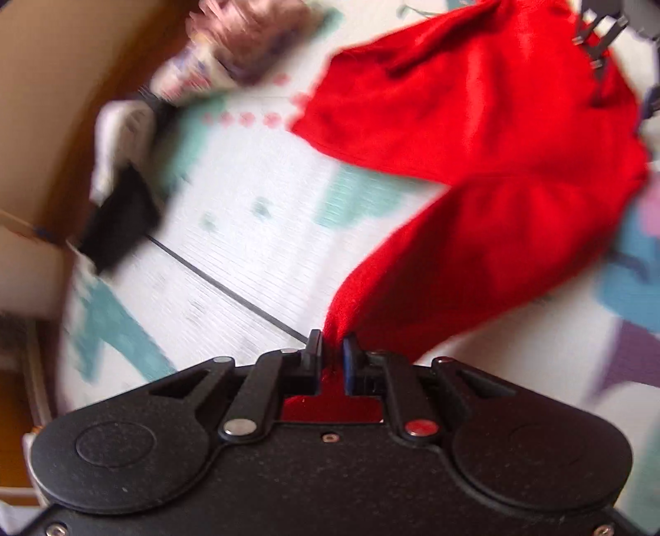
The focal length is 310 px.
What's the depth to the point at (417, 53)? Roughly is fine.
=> about 0.29 meters
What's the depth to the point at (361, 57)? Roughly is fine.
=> about 0.33 meters
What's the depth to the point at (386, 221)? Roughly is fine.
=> about 0.29 meters
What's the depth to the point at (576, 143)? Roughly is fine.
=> about 0.20 meters
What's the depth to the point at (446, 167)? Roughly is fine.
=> about 0.27 meters
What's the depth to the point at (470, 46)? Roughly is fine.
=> about 0.27 meters
